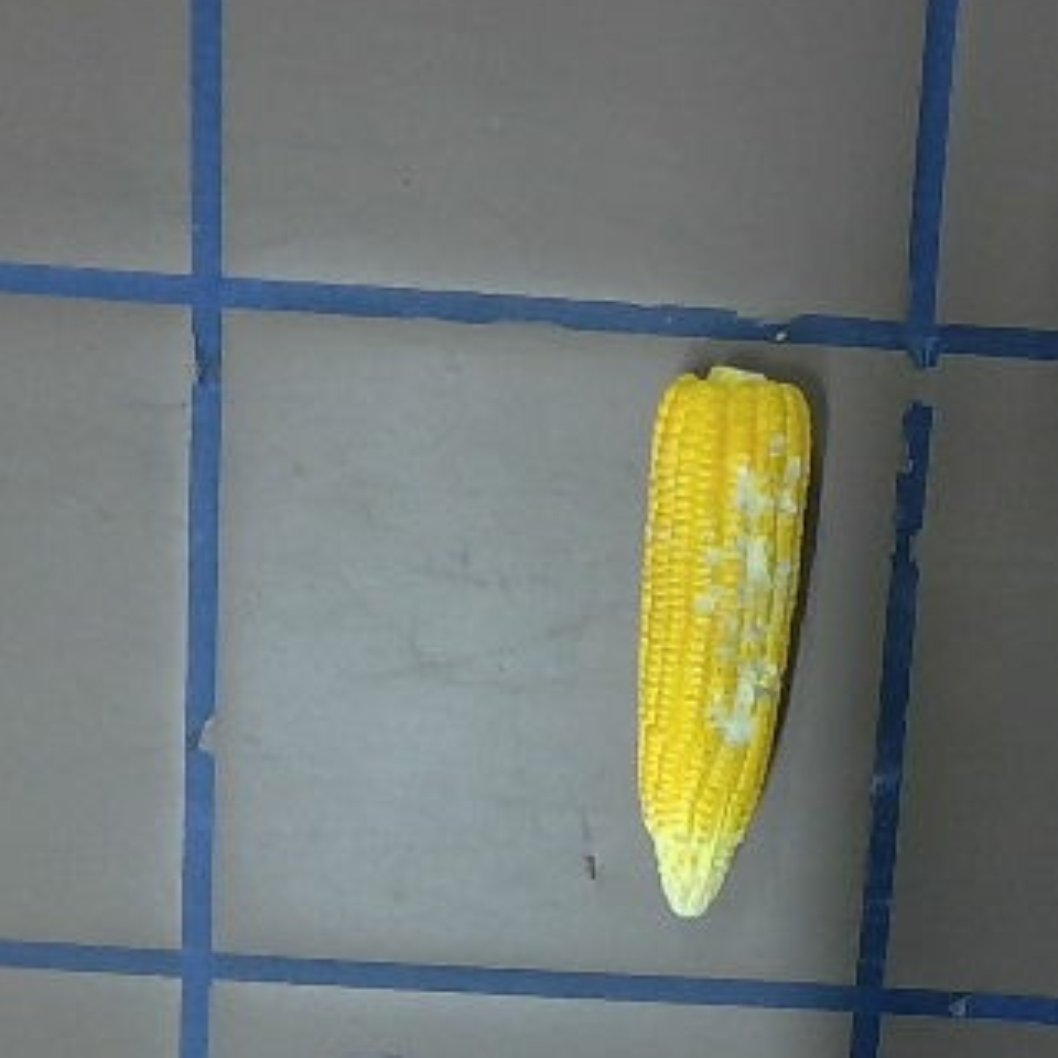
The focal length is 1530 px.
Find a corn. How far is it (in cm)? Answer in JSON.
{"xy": [732, 428], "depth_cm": 47.8}
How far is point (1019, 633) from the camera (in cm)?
53.5
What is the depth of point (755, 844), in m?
0.545
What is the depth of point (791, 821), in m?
0.544
